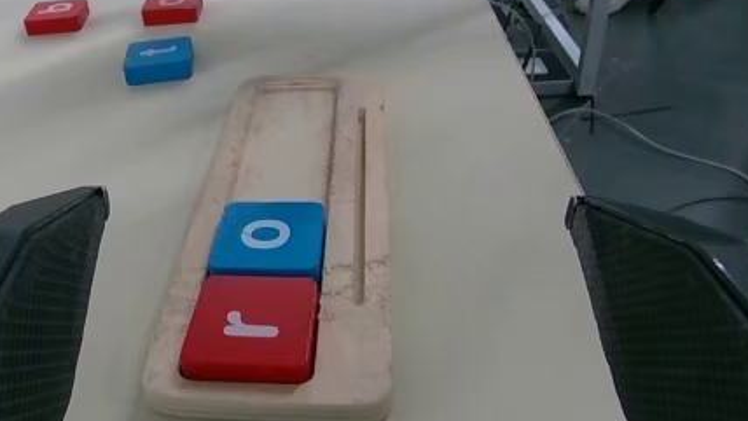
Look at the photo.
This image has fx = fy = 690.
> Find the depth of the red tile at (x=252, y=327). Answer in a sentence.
The red tile at (x=252, y=327) sits 0.162 m from the camera.
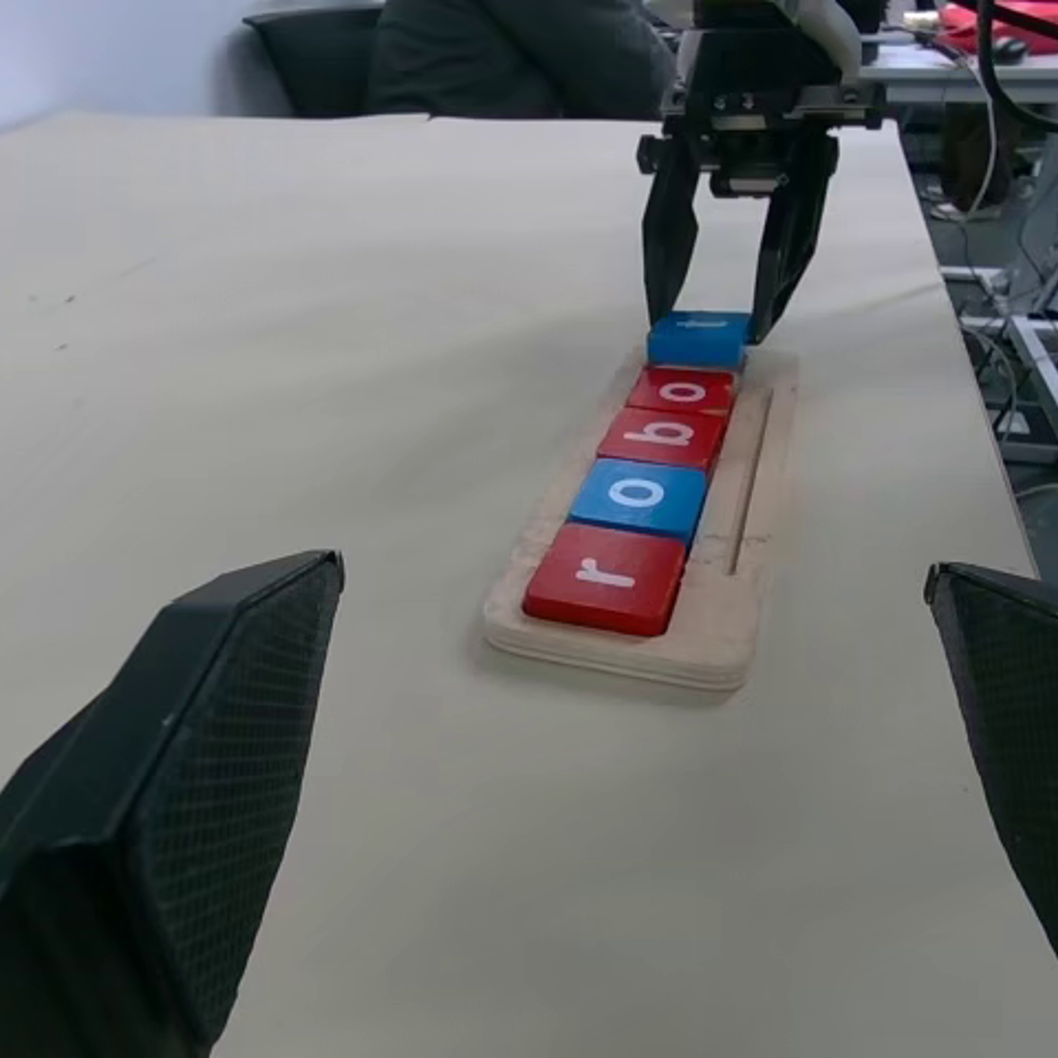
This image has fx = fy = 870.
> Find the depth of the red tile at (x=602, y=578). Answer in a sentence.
The red tile at (x=602, y=578) sits 0.184 m from the camera.
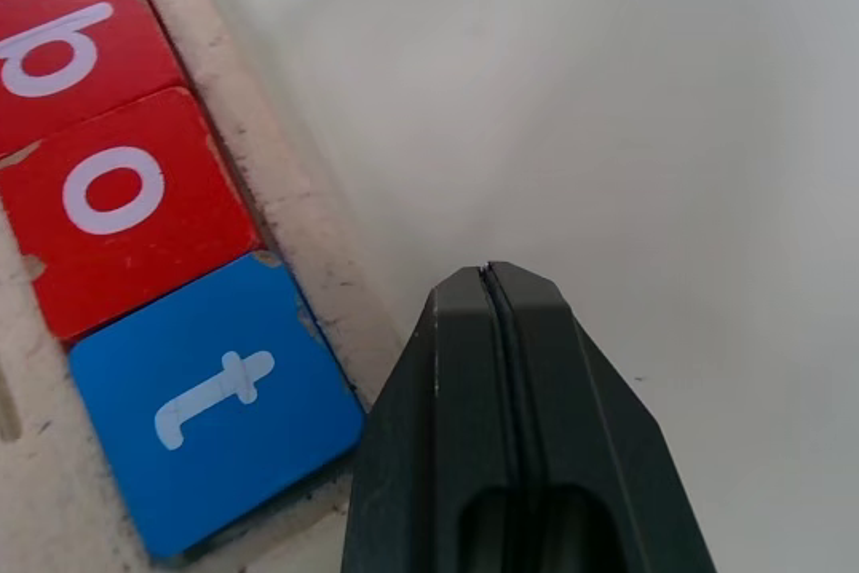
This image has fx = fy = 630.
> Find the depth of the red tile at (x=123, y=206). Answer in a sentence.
The red tile at (x=123, y=206) sits 0.092 m from the camera.
